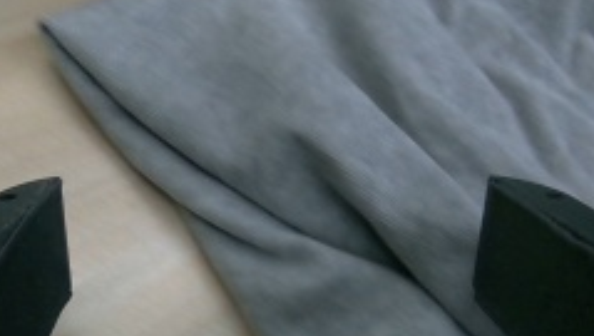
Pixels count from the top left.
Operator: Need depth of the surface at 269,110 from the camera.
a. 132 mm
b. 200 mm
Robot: a.
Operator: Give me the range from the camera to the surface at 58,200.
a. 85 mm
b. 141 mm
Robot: a.
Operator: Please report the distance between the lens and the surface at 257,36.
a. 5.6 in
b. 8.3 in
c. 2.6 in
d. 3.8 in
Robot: a.
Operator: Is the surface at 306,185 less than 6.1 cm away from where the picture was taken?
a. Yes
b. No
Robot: b.
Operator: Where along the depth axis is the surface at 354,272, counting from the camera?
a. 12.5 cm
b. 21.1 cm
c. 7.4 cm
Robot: a.
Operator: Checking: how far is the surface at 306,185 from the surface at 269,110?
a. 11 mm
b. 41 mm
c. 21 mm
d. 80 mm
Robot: c.
